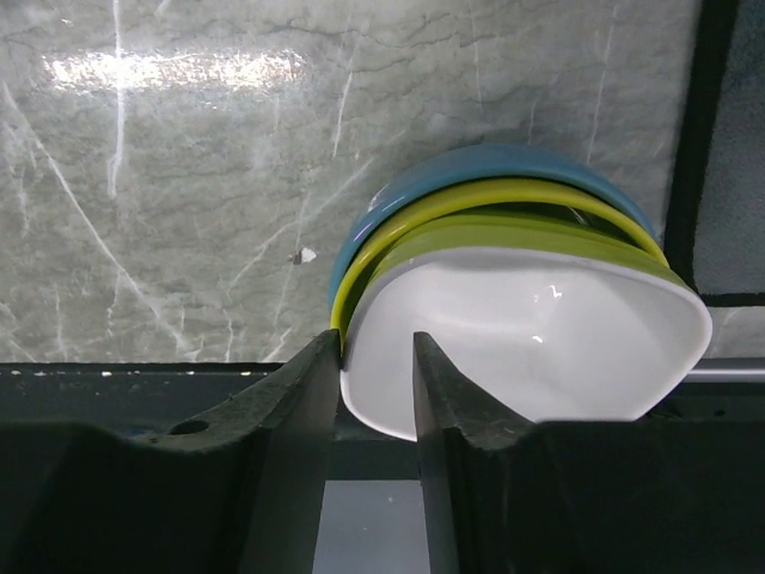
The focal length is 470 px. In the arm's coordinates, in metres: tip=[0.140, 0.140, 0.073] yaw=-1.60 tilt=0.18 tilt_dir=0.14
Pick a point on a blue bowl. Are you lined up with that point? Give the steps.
Blue bowl: at (493, 160)
Where the gripper would land: (375, 339)
Error right in the picture ≈ 0.034 m
Error up in the picture ≈ 0.051 m
Picture right, in the arm's axes = (cos(yaw), sin(yaw)) = (cos(-1.60), sin(-1.60)) = (-0.029, -1.000)
Picture up, in the arm's axes = (-sin(yaw), cos(yaw)) = (1.000, -0.029)
Move = error right × picture right + error up × picture up = 0.034 × (-0.029, -1.000) + 0.051 × (1.000, -0.029) = (0.050, -0.035) m
Goal = tip + move = (0.140, 0.140) + (0.050, -0.035) = (0.190, 0.105) m
Distance to move = √(0.050² + (-0.035)²) = 0.061 m
Lined up (within 0.02 m)? 0.061 ≥ 0.02, so no
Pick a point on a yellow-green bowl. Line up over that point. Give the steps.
Yellow-green bowl: at (487, 191)
Where the gripper would land: (375, 339)
Error right in the picture ≈ 0.031 m
Error up in the picture ≈ 0.048 m
Picture right, in the arm's axes = (cos(yaw), sin(yaw)) = (cos(-1.60), sin(-1.60)) = (-0.029, -1.000)
Picture up, in the arm's axes = (-sin(yaw), cos(yaw)) = (1.000, -0.029)
Move = error right × picture right + error up × picture up = 0.031 × (-0.029, -1.000) + 0.048 × (1.000, -0.029) = (0.047, -0.032) m
Goal = tip + move = (0.140, 0.140) + (0.047, -0.032) = (0.187, 0.108) m
Distance to move = √(0.047² + (-0.032)²) = 0.057 m
Lined up already (within 0.02 m)? 0.057 ≥ 0.02, so no
